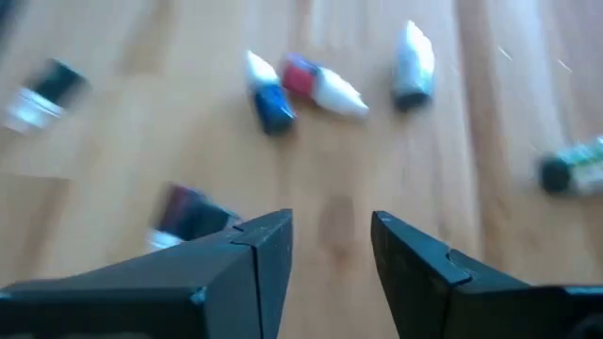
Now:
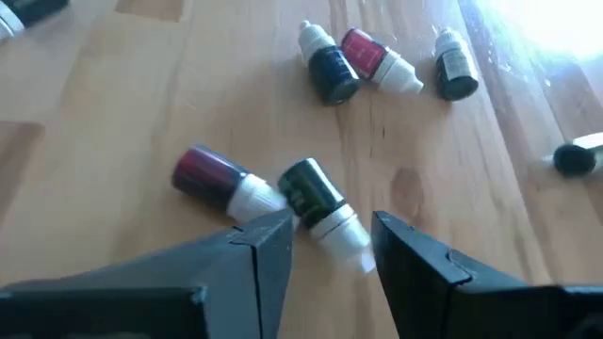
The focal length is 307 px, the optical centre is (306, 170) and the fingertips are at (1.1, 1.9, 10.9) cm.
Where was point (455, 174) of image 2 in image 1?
[398, 197]
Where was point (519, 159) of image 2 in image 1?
[487, 172]
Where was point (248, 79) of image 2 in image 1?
[207, 119]
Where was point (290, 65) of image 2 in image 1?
[245, 98]
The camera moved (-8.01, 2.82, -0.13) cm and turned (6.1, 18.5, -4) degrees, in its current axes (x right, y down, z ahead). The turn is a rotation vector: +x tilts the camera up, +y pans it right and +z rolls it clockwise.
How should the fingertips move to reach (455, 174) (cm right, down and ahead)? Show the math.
Match in image 1: (398, 197)
Lens distortion: small
With the camera's turn undone = (398, 197) rotated by (-6.1, -18.5, 4) degrees = (294, 232)
Shift in x = 294 - 455 = -161 px
Pixels from centre = 294 - 306 = -12 px
Depth = (focal length · move right - pixels from centre · move ahead) / shift = (307 · (-8.01) - (-12) · (-0.13)) / (-161) = (-2459.07 - 1.56) / (-161) = -2460.63 / (-161) = 15.3 cm
Right of the camera = (x - centre x) · depth / focal length = (455 - 306) · 15.3 / 307 = 7.4 cm
Down from the camera = (y - centre y) · depth / focal length = (174 - 170) · 15.3 / 307 = 0.2 cm
Offset = (right, down, depth) - fingertips = (7.4, 0.2, 15.3) - (1.1, 1.9, 10.9) = (6.3, -1.7, 4.4) cm
Between the fingers? no
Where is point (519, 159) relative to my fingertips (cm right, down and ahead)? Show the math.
Match in image 1: (487, 172)
Lens distortion: small
With the camera's turn undone = (487, 172) rotated by (-6.1, -18.5, 4) degrees = (371, 211)
Shift in x = 371 - 519 = -148 px
Pixels from centre = 371 - 306 = 65 px
Depth = (focal length · move right - pixels from centre · move ahead) / shift = (307 · (-8.01) - 65 · (-0.13)) / (-148) = (-2459.07 - (-8.45)) / (-148) = -2450.62 / (-148) = 16.6 cm
Right of the camera ≈ 11.7 cm
Down from the camera ≈ -0.6 cm
Offset = (right, down, depth) - fingertips = (11.7, -0.6, 16.6) - (1.1, 1.9, 10.9) = (10.6, -2.5, 5.7) cm
Between the fingers? no
